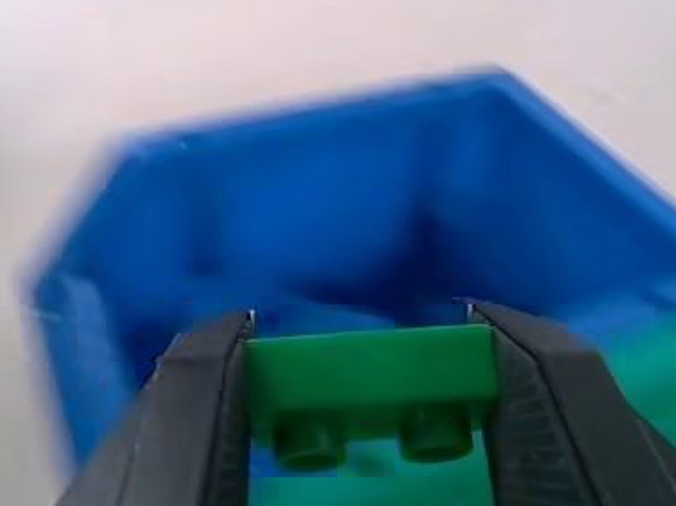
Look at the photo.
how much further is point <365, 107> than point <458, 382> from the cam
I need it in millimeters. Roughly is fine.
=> about 142 mm
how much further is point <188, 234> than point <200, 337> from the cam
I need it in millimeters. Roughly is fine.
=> about 138 mm
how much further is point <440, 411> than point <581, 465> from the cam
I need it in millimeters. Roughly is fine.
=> about 25 mm
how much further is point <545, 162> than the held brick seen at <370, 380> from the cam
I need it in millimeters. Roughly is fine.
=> about 152 mm
